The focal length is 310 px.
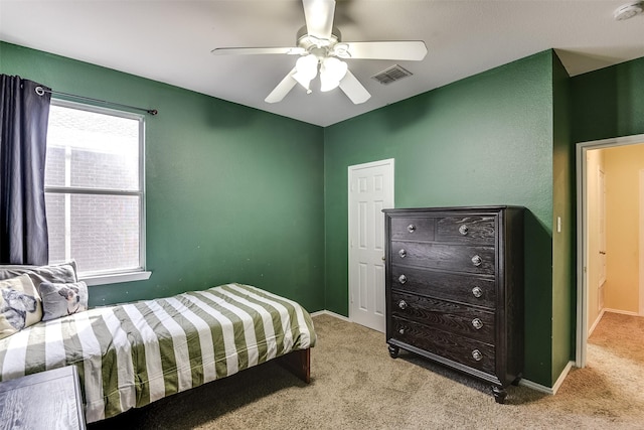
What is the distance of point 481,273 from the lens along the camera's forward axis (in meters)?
2.29

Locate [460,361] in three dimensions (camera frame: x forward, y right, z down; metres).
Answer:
(2.40, 1.09, 1.15)

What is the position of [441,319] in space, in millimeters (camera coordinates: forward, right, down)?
(2510, 981, 861)

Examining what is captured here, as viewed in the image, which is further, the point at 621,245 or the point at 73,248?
the point at 621,245

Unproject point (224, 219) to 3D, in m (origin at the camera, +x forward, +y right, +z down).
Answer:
(3.34, -1.06, 0.04)

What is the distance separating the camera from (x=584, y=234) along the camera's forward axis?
2.67 metres

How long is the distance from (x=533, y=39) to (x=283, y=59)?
185 centimetres

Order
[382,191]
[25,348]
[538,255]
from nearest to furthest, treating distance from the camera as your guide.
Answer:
[25,348] < [538,255] < [382,191]

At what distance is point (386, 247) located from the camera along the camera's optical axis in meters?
2.92

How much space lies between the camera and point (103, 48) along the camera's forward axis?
2.32m

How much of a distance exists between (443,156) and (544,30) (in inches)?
47.3

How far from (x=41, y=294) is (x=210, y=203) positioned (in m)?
1.53

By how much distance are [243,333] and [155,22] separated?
2.17 metres

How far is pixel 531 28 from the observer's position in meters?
2.06

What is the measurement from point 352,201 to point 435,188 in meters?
1.12

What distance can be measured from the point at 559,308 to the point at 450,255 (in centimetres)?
101

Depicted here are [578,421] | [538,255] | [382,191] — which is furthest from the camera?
[382,191]

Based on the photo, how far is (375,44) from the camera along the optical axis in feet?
5.78

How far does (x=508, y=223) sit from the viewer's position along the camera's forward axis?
223cm

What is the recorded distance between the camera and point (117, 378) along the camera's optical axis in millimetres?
1668

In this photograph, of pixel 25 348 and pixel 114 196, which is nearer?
pixel 25 348

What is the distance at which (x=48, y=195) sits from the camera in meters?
2.42

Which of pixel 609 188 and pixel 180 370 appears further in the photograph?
pixel 609 188
